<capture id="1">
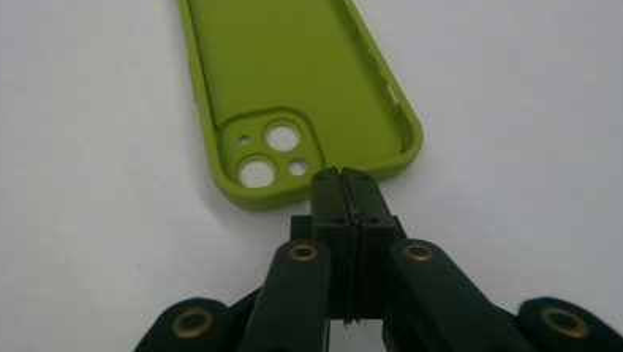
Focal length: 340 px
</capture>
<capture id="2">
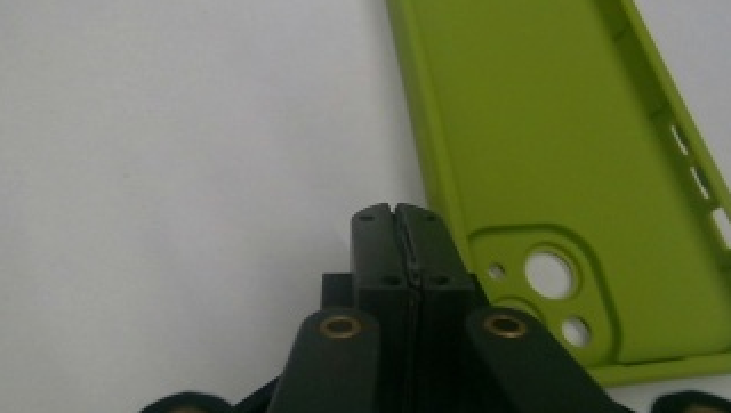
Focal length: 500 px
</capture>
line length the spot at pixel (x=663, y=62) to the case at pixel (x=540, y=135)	0.052 m
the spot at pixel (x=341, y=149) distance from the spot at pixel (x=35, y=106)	0.079 m
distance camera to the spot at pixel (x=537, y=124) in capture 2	0.137 m
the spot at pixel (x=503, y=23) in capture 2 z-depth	0.159 m
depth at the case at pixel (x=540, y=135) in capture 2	0.135 m
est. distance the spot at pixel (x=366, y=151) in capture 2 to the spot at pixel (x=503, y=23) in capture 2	0.066 m
